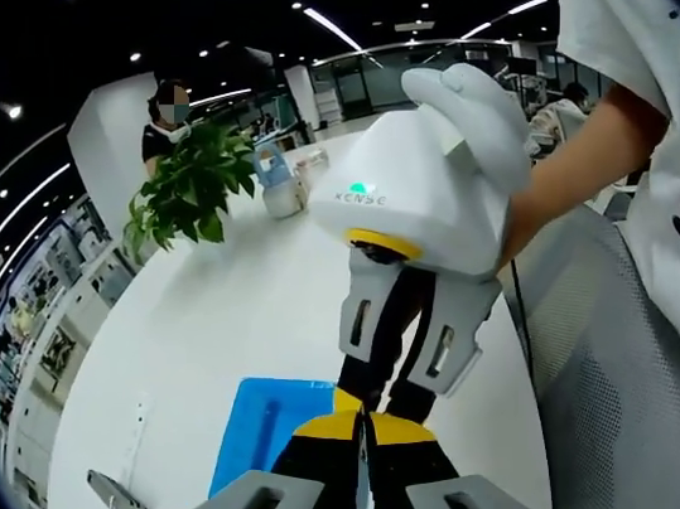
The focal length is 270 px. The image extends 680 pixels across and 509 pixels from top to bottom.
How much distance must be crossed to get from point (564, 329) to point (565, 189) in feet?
0.587

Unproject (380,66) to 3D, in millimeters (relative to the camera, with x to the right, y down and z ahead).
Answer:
(707, -3896, 4412)

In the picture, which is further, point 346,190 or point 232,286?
point 232,286

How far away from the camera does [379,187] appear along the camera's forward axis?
0.255 feet

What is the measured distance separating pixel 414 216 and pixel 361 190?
19 millimetres

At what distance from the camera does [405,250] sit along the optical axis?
0.084m

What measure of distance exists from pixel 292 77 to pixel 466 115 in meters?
5.973

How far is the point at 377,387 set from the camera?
14.1 centimetres

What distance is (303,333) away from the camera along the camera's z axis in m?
0.375

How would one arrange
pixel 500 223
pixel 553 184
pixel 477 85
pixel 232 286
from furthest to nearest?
1. pixel 232 286
2. pixel 553 184
3. pixel 500 223
4. pixel 477 85

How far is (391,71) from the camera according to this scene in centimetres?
444.1

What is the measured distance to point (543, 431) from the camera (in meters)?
0.169

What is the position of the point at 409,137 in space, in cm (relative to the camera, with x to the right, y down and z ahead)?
(2.2, -3.9, 7.9)

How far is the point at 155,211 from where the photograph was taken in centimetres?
50.4

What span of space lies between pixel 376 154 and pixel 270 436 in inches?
12.33

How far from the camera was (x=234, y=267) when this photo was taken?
601 millimetres

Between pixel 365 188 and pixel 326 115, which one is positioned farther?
pixel 326 115
